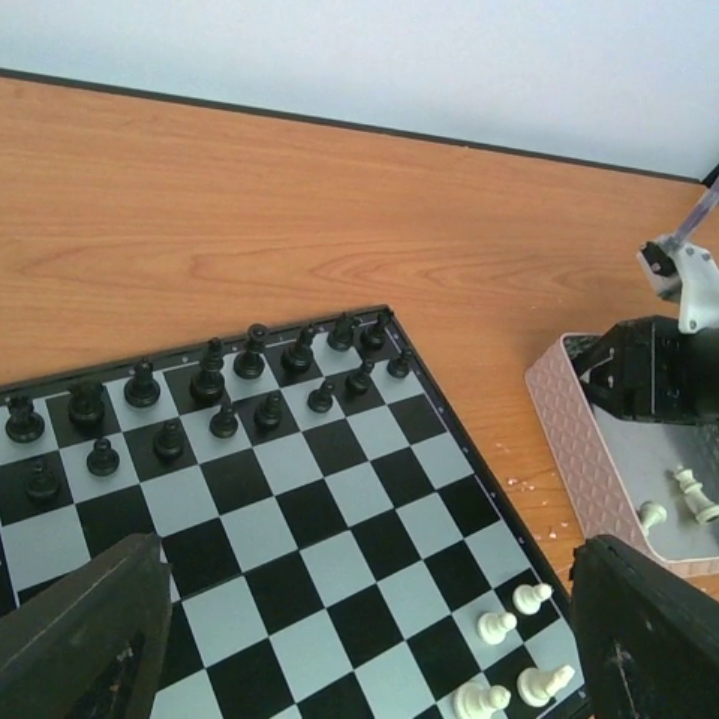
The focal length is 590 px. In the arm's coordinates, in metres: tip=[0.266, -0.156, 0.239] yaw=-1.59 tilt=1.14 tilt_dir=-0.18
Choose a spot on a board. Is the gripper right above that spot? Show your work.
Board: pixel (340, 542)
Where the gripper would land: below the image
Offset right in the image ~ 0.055 m
Offset up in the image ~ 0.089 m
Image right, in the arm's axes = (cos(yaw), sin(yaw)) = (cos(-1.59), sin(-1.59)) = (-0.019, -1.000)
Image up, in the arm's axes = (-sin(yaw), cos(yaw)) = (1.000, -0.019)
Move = offset right * image right + offset up * image up = 0.055 * (-0.019, -1.000) + 0.089 * (1.000, -0.019) = (0.088, -0.057) m
New position = tip + move = (0.266, -0.156) + (0.088, -0.057) = (0.354, -0.213) m
Distance to move = sqrt(0.088**2 + (-0.057)**2) = 0.105 m
Lined up (within 0.02 m)? 0.105 >= 0.02, so no
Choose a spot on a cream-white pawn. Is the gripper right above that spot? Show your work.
Cream-white pawn: pixel (539, 685)
Where the gripper would land: below the image
Offset right in the image ~ 0.159 m
Offset up in the image ~ 0.024 m
Image right, in the arm's axes = (cos(yaw), sin(yaw)) = (cos(-1.59), sin(-1.59)) = (-0.019, -1.000)
Image up, in the arm's axes = (-sin(yaw), cos(yaw)) = (1.000, -0.019)
Move = offset right * image right + offset up * image up = 0.159 * (-0.019, -1.000) + 0.024 * (1.000, -0.019) = (0.021, -0.159) m
New position = tip + move = (0.266, -0.156) + (0.021, -0.159) = (0.287, -0.315) m
Distance to move = sqrt(0.021**2 + (-0.159)**2) = 0.160 m
Lined up (within 0.02 m)? 0.160 >= 0.02, so no
